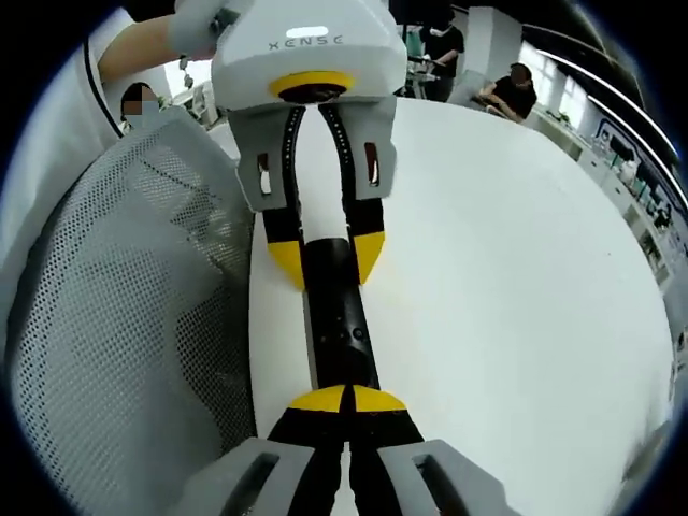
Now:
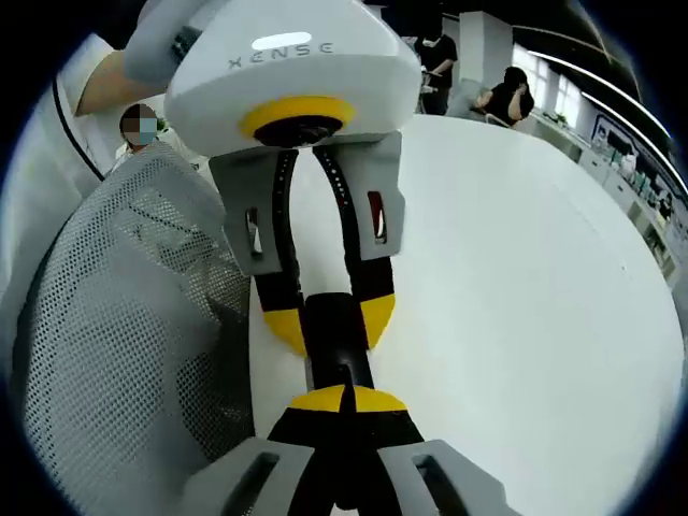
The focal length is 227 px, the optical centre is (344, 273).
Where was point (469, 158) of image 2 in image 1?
[463, 140]
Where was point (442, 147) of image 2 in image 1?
[438, 129]
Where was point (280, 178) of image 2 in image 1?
[289, 129]
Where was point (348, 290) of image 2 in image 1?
[344, 233]
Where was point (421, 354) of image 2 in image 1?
[408, 294]
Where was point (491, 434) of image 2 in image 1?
[476, 378]
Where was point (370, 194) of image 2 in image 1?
[366, 144]
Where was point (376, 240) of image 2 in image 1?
[370, 184]
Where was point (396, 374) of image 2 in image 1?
[384, 310]
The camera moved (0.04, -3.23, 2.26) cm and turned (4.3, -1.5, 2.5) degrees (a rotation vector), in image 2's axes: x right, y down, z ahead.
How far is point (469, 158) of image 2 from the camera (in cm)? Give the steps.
Same point in image 1: (463, 140)
Lens distortion: too large to triangulate
Depth: about 35.3 cm
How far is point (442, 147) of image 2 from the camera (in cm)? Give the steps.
Same point in image 1: (438, 129)
Lens distortion: too large to triangulate
Depth: about 38.1 cm
